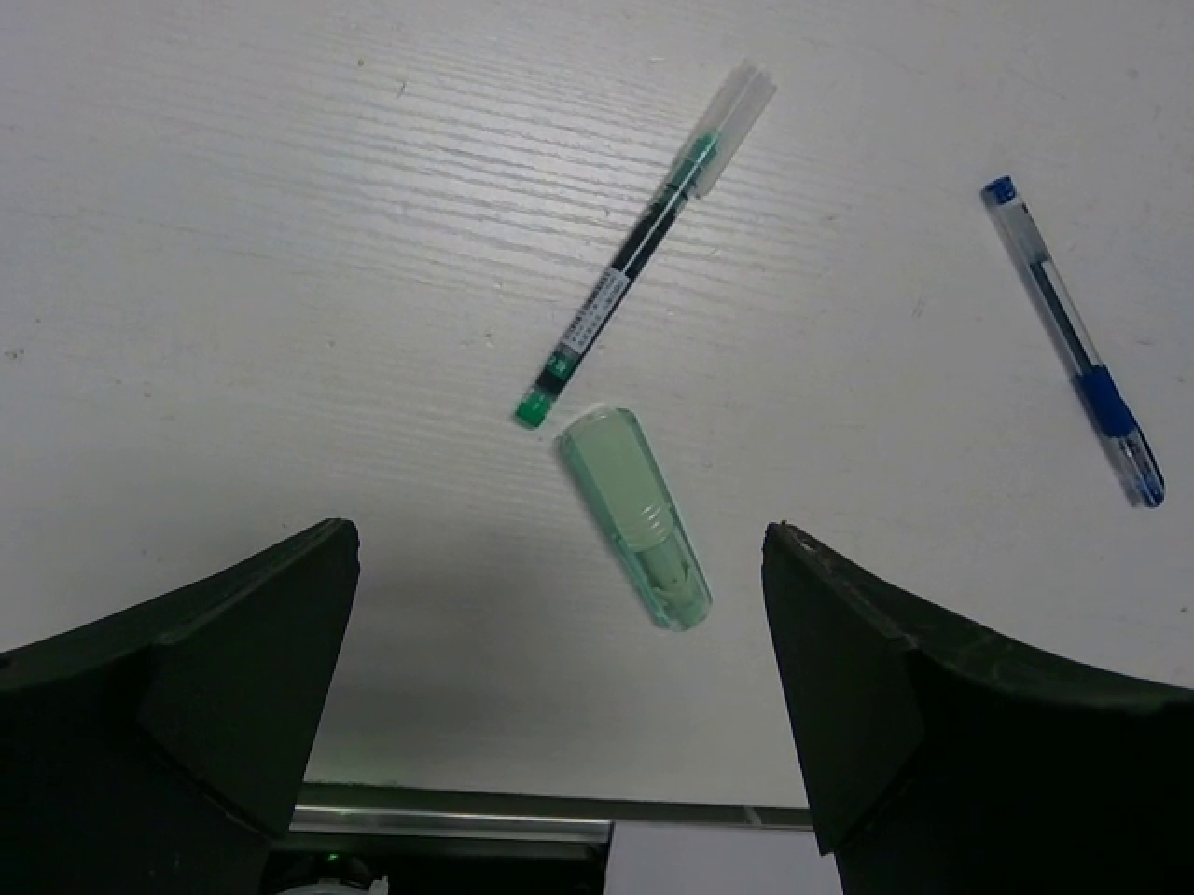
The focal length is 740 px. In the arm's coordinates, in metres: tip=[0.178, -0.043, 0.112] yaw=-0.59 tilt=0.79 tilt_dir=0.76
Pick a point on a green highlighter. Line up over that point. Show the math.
Green highlighter: at (610, 465)
Where the gripper would land: (504, 467)
Gap right in the picture: about 0.035 m
Gap up in the picture: about 0.002 m
Picture right, in the arm's axes = (cos(yaw), sin(yaw)) = (cos(-0.59), sin(-0.59)) = (0.831, -0.556)
Picture up, in the arm's axes = (-sin(yaw), cos(yaw)) = (0.556, 0.831)
Move = gap right * picture right + gap up * picture up = 0.035 * (0.831, -0.556) + 0.002 * (0.556, 0.831) = (0.030, -0.018) m
Goal = tip + move = (0.178, -0.043) + (0.030, -0.018) = (0.208, -0.061) m
Distance to move = sqrt(0.030^2 + (-0.018)^2) = 0.035 m
Lined up already (within 0.02 m)? 0.035 >= 0.02, so no
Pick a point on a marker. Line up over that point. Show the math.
Marker: at (749, 88)
Where the gripper would land: (504, 467)
Gap right in the picture: about 0.084 m
Gap up in the picture: about 0.128 m
Picture right, in the arm's axes = (cos(yaw), sin(yaw)) = (cos(-0.59), sin(-0.59)) = (0.831, -0.556)
Picture up, in the arm's axes = (-sin(yaw), cos(yaw)) = (0.556, 0.831)
Move = gap right * picture right + gap up * picture up = 0.084 * (0.831, -0.556) + 0.128 * (0.556, 0.831) = (0.141, 0.060) m
Goal = tip + move = (0.178, -0.043) + (0.141, 0.060) = (0.319, 0.017) m
Distance to move = sqrt(0.141^2 + 0.060^2) = 0.153 m
Lined up already (within 0.02 m)? 0.153 >= 0.02, so no
